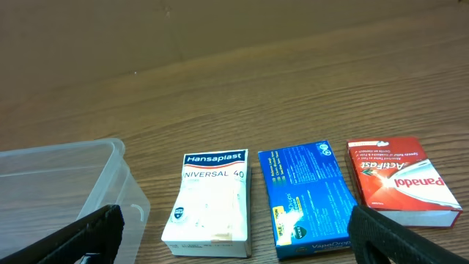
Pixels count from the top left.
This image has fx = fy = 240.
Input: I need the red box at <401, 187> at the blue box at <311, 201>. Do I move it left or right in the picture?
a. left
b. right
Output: a.
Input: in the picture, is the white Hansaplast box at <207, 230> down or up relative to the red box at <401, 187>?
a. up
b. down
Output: b.
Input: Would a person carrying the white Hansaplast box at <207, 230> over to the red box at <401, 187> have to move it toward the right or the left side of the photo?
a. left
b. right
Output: b.
